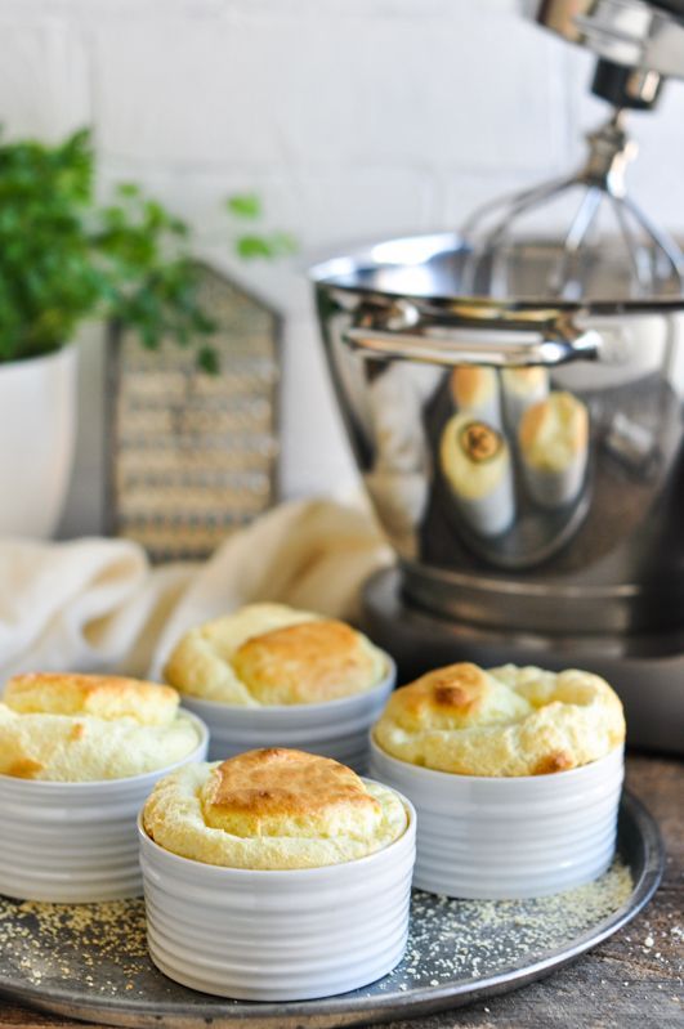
Input: The metal grater @ (193, 430) or the ribbed ceramic ramekin @ (277, 922), farther from camera?
Output: the metal grater
Input: How far does the camera sit from the browned soufflé crust @ (272, 811)?
Output: about 76.9 centimeters
Input: How much is the width of the metal grater @ (193, 430)?
Output: about 9.9 centimeters
